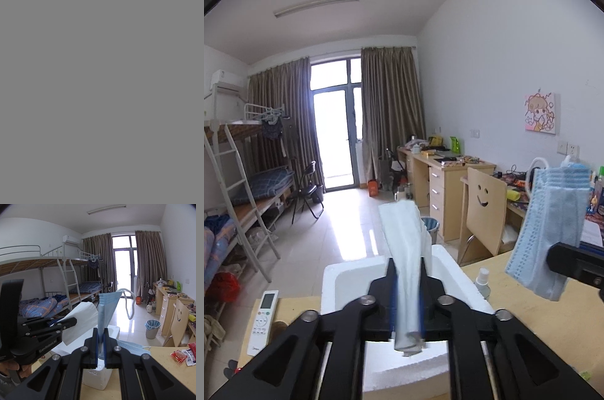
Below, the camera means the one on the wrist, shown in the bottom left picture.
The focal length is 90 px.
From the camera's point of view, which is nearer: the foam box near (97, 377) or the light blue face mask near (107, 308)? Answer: I'd say the light blue face mask.
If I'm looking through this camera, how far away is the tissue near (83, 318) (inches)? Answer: It's 8.3 in away.
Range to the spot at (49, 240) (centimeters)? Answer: Estimated at 216.7 cm.
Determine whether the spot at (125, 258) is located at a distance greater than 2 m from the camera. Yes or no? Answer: Yes
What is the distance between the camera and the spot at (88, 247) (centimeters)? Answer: The camera is 351.2 cm from the spot at (88, 247).
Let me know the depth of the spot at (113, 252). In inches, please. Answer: Roughly 129.5 in.
